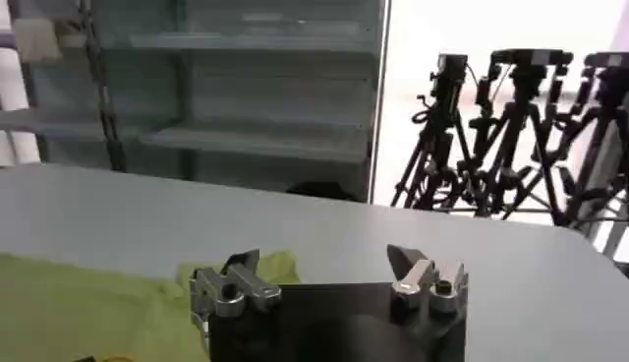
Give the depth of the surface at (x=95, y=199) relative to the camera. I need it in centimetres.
60.6cm
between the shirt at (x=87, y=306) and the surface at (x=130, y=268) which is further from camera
the surface at (x=130, y=268)
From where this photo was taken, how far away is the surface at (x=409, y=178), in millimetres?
1458mm
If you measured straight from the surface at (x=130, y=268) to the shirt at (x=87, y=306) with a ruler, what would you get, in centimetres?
7.1cm
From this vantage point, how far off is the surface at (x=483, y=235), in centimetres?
51.5cm
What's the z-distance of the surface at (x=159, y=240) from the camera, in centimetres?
48.2cm
